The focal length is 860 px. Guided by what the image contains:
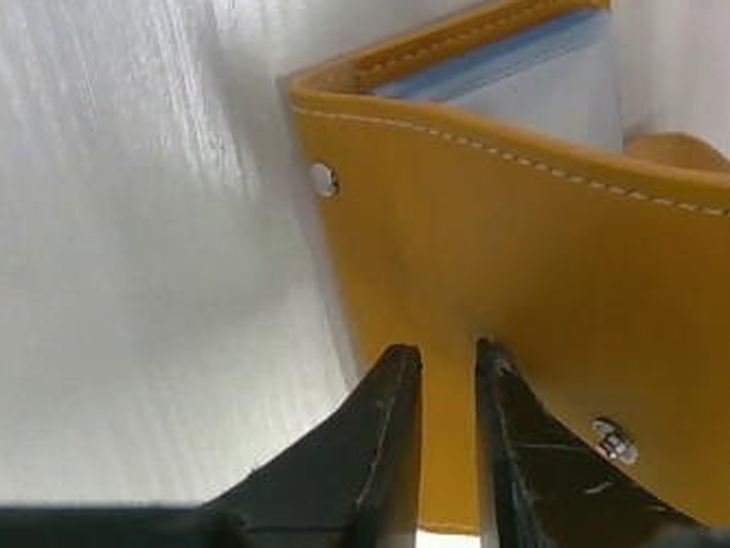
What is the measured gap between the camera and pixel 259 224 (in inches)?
6.13

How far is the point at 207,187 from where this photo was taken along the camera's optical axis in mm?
148

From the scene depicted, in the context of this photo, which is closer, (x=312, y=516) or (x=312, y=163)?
(x=312, y=516)

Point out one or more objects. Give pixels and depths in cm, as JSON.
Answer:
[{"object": "light blue credit card", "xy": [496, 69], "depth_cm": 15.6}]

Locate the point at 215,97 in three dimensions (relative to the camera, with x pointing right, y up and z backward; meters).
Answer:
(-0.024, 0.029, -0.143)

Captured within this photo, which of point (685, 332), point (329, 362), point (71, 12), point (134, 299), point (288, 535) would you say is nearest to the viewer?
point (288, 535)

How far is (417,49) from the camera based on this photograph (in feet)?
0.509

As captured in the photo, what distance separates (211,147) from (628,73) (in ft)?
0.318

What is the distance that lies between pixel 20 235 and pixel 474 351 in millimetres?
74

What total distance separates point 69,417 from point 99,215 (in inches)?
1.42

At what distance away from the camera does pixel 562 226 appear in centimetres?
11.3

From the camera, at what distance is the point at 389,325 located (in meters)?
0.160

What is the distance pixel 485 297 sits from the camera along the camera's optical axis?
0.438 feet

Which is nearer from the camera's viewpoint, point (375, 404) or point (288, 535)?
point (288, 535)

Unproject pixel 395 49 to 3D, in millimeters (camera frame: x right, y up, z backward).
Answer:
(6, 40, -153)

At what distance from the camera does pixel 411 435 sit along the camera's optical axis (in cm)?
13.1

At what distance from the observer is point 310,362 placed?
0.172 m

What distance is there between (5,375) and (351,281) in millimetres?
60
